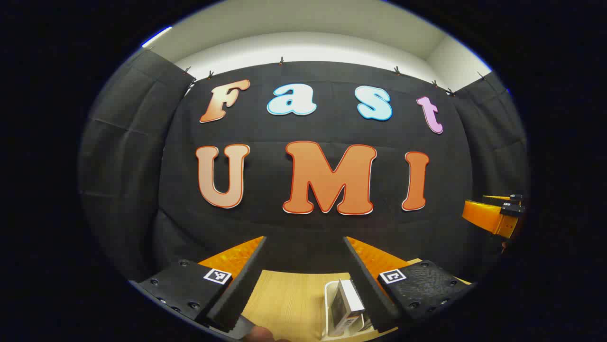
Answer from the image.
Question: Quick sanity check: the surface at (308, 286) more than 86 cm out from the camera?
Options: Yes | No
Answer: No

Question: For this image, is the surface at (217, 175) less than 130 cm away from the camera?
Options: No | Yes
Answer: Yes

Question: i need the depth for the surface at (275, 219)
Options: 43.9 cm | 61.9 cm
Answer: 61.9 cm

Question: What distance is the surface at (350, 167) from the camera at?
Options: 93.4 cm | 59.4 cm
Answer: 59.4 cm

